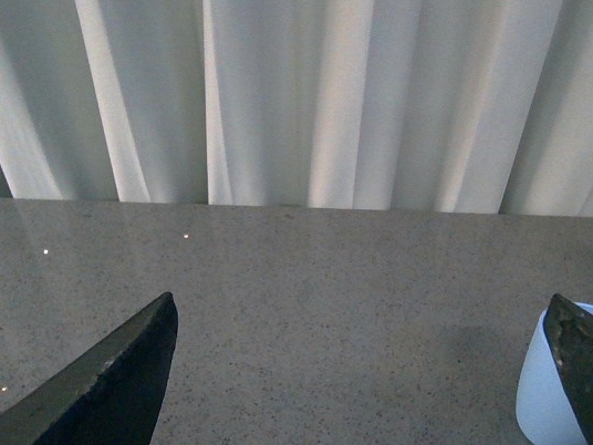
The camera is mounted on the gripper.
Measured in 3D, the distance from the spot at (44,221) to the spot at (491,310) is 58.4 cm.
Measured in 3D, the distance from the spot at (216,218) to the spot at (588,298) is 47.7 cm.
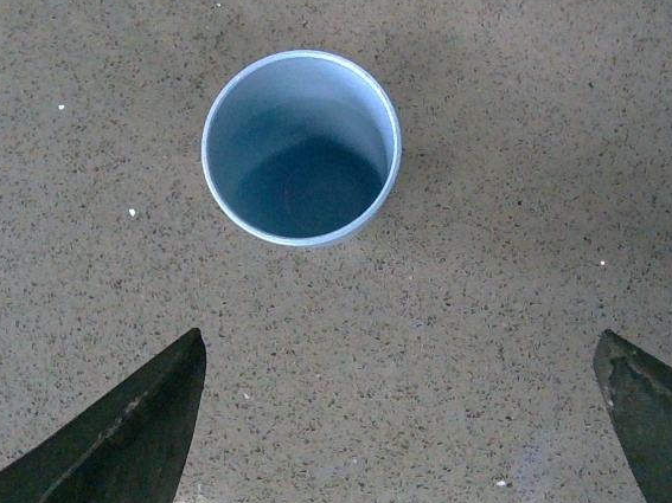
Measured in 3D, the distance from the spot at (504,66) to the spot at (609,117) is 7.2 cm.
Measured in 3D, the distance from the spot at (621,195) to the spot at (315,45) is 20.9 cm.
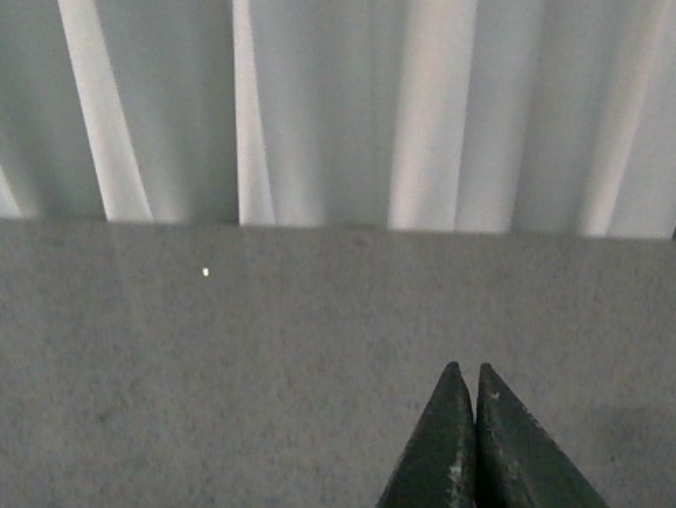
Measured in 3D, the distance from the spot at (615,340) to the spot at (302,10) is 36.4 cm.
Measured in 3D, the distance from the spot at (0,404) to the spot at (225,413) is 15.2 cm.
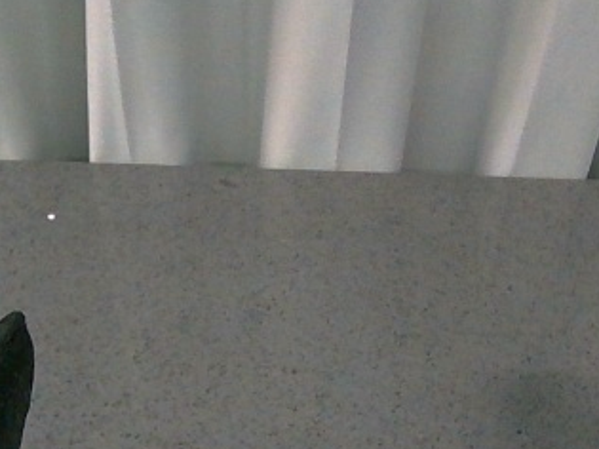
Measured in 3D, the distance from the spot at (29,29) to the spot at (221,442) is 37.2 cm.
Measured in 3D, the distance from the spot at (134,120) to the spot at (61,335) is 21.3 cm.
